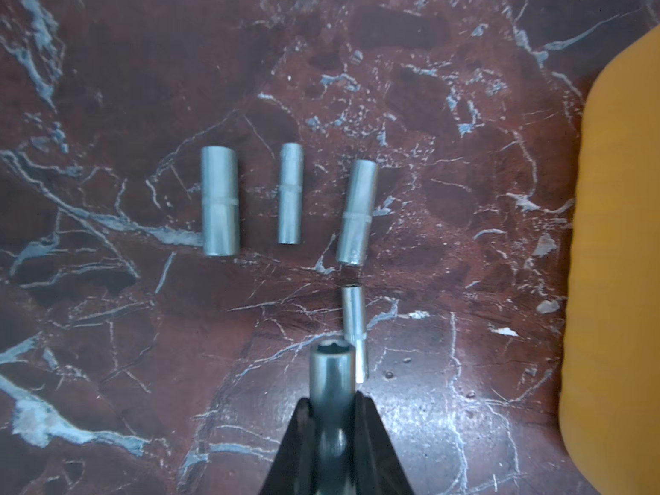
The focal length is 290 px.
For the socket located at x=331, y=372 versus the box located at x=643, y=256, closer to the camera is the socket.
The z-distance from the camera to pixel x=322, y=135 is 15.1 centimeters.
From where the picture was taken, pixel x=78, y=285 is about 14.7 centimeters away.
